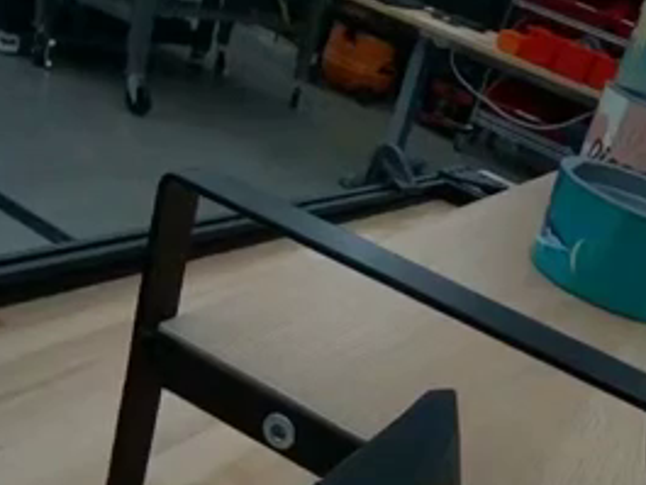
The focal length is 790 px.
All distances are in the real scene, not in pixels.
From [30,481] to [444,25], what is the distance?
10.360ft

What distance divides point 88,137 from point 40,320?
2.910 meters

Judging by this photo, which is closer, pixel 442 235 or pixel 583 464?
pixel 583 464

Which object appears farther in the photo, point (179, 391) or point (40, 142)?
point (40, 142)

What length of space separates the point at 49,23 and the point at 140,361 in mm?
3913

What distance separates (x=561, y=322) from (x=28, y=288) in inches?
12.49

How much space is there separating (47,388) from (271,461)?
0.103 metres

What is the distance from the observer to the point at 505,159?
3999 mm

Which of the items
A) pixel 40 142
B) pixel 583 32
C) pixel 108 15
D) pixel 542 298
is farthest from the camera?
pixel 108 15

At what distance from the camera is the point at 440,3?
3675mm

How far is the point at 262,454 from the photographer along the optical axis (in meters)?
0.363

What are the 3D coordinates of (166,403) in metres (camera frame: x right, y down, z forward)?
(-0.070, 0.075, 0.383)

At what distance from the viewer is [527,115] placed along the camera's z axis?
11.888ft

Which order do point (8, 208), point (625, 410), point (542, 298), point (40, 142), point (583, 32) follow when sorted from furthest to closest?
1. point (583, 32)
2. point (40, 142)
3. point (8, 208)
4. point (542, 298)
5. point (625, 410)

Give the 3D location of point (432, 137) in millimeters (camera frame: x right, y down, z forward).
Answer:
(587, -553, 4200)

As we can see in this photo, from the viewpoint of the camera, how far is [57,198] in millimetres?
2661

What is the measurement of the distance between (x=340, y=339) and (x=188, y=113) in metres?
3.755

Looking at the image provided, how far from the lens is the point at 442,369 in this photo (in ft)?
0.557

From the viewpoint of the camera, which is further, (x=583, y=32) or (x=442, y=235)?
(x=583, y=32)

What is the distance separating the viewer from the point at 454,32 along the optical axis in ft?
10.557

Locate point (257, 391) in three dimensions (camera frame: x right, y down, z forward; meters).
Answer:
(-0.012, 0.029, 0.157)

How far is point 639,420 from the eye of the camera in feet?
0.547

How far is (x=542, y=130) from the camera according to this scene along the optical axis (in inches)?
140.91
